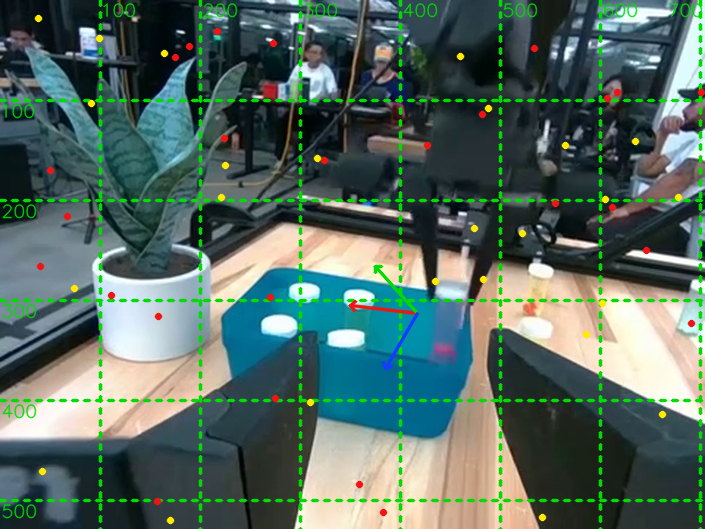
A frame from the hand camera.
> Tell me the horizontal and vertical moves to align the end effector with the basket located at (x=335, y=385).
Left by 3.4 cm, then down by 14.3 cm.
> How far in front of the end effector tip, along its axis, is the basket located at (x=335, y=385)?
About 20.1 cm.
